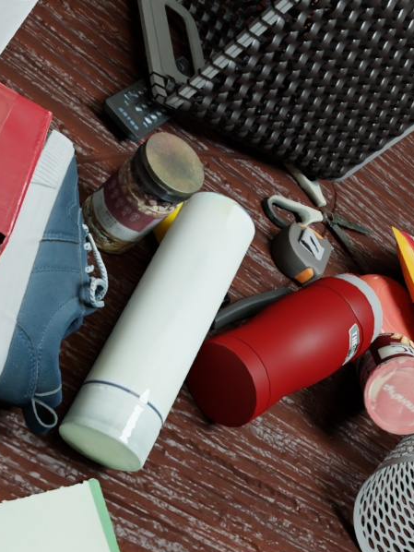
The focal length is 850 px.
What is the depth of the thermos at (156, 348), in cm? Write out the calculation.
Edges: (235, 201), (91, 459)
Actual size across the view ≈ 22.8 cm
Apparent size = sqrt((235 - 91)^2 + (459 - 201)^2) = 295 px
Depth = focal length * actual size / apparent size = 850 * 22.8 / 295 = 65.7 cm
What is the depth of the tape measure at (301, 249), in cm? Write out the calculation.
Edges: (275, 235), (324, 272)
Actual size across the view ≈ 6.3 cm
Apparent size = sqrt((324 - 275)^2 + (272 - 235)^2) = 61 px
Depth = focal length * actual size / apparent size = 850 * 6.3 / 61 = 87.8 cm
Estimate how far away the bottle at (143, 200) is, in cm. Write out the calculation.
Edges: (91, 233), (191, 147)
Actual size across the view ≈ 10.9 cm
Apparent size = sqrt((191 - 91)^2 + (233 - 147)^2) = 132 px
Depth = focal length * actual size / apparent size = 850 * 10.9 / 132 = 70.2 cm
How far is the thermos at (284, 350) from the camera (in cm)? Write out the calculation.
Edges: (194, 399), (377, 296)
Actual size across the view ≈ 19.0 cm
Apparent size = sqrt((377 - 194)^2 + (399 - 296)^2) = 210 px
Depth = focal length * actual size / apparent size = 850 * 19.0 / 210 = 76.9 cm
